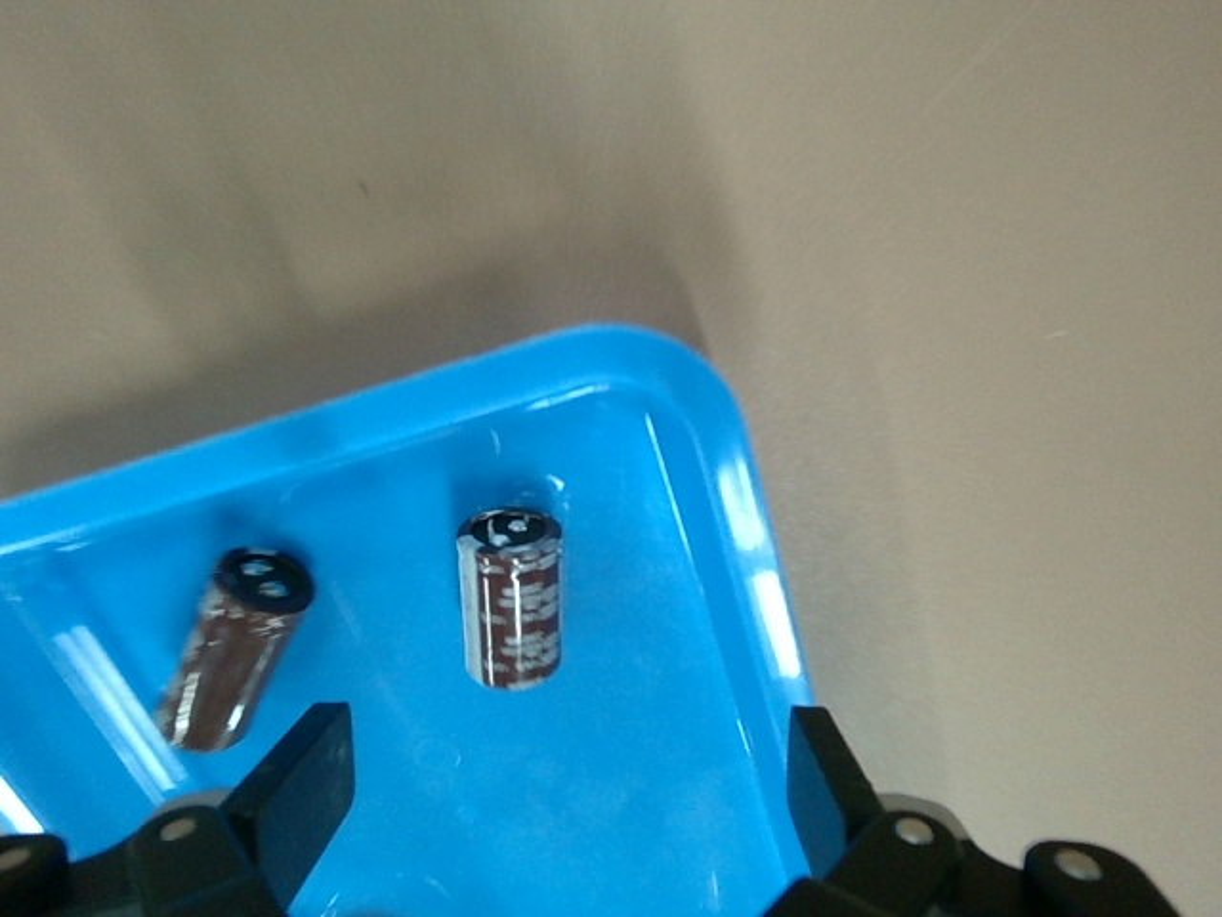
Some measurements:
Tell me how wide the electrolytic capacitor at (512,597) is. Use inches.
1.1 inches
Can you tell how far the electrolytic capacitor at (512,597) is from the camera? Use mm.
212 millimetres
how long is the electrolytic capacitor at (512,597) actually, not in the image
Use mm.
54 millimetres
